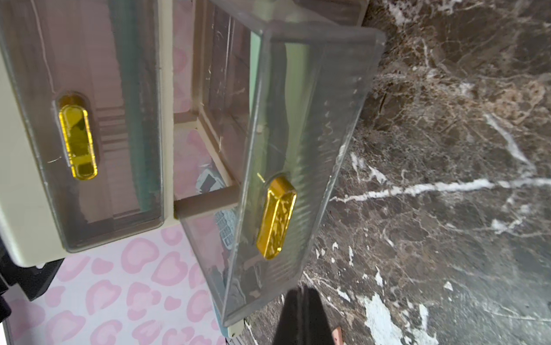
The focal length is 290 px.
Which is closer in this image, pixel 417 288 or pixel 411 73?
pixel 411 73

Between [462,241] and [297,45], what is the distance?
0.594 ft

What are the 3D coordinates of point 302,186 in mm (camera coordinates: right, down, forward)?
(15, 6, 159)

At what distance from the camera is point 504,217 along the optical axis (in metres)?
0.173

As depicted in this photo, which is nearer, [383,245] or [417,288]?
[417,288]

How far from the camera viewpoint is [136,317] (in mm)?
701

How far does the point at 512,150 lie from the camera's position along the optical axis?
161mm

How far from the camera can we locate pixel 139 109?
0.613 ft

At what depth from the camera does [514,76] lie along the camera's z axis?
5.96 inches

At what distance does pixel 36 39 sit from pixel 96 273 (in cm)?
61.6

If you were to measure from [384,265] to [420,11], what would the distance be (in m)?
0.202

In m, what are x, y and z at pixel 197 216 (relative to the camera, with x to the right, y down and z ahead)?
(-0.068, 0.034, 0.272)

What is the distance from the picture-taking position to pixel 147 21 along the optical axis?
0.515 feet

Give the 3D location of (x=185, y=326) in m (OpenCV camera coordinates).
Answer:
(-0.209, 0.335, 0.757)

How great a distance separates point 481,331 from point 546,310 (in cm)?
4.9

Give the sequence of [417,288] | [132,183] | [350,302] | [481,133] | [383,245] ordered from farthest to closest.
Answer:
[350,302] > [383,245] > [417,288] > [132,183] > [481,133]

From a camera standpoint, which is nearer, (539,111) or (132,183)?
(539,111)

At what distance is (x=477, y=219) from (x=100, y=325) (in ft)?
2.406

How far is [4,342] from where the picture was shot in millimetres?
564

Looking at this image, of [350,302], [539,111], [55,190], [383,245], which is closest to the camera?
[539,111]

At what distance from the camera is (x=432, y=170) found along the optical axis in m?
0.208

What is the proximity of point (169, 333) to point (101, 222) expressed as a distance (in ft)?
1.995

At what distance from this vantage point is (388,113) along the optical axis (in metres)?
0.232
